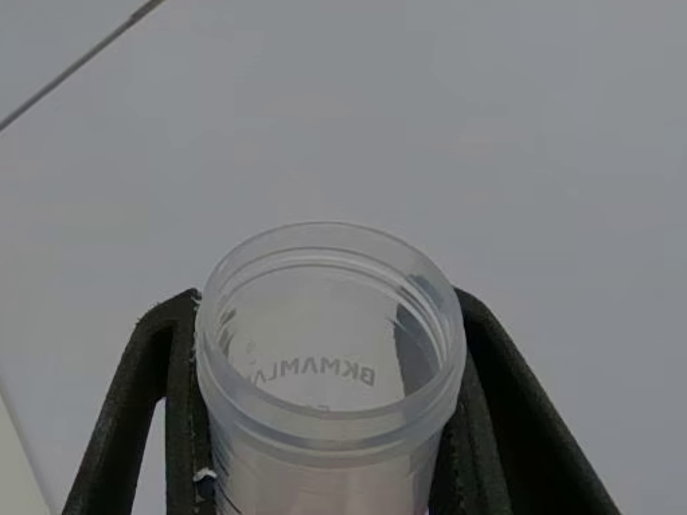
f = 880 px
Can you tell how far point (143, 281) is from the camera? 404 millimeters
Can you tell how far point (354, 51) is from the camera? 393 millimeters
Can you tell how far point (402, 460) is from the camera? 102 millimeters
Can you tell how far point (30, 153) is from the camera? 433 millimeters
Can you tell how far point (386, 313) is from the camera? 118 millimeters
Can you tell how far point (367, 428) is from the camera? 97 millimeters
